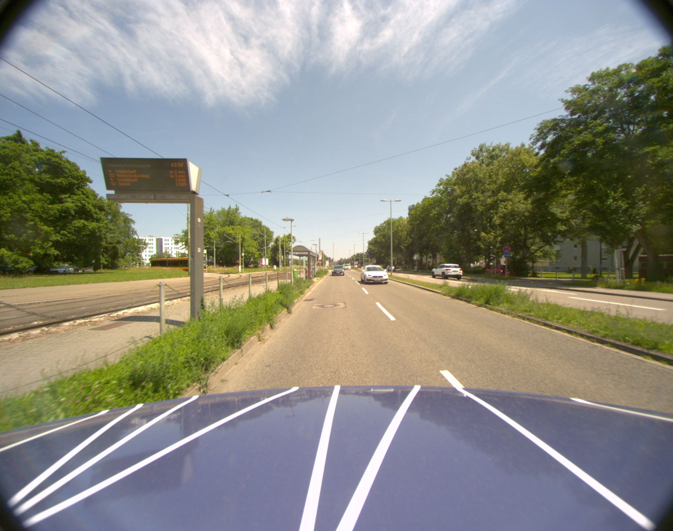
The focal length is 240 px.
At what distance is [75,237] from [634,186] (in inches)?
2043

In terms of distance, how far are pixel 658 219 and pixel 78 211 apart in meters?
59.8

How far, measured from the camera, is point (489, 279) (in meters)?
24.1

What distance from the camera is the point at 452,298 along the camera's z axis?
32.9ft

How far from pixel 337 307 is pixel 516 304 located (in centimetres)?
575

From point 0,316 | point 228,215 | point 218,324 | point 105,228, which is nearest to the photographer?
point 218,324

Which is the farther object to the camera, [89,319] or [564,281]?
[564,281]

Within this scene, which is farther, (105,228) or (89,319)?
(105,228)

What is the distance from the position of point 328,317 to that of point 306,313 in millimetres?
955

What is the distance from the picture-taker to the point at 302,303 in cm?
1077

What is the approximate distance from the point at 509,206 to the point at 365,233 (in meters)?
30.5

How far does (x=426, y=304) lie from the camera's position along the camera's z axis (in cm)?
918

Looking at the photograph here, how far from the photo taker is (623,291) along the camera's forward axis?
42.3 feet

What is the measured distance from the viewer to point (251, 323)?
13.7ft

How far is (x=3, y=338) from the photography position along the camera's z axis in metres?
5.06

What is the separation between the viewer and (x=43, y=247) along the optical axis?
25.0 meters

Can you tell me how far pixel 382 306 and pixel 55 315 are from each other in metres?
10.6

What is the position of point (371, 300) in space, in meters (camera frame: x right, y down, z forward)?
(1.49, 1.44, 10.50)

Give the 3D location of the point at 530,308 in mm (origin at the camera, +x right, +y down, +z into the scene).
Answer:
(5285, 1105, 6483)

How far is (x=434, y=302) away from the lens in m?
9.81

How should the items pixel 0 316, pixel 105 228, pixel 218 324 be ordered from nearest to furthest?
pixel 218 324
pixel 0 316
pixel 105 228

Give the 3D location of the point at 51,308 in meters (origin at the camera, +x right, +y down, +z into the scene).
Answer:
(-10.38, 1.46, 8.56)

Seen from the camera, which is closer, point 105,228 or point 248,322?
point 248,322
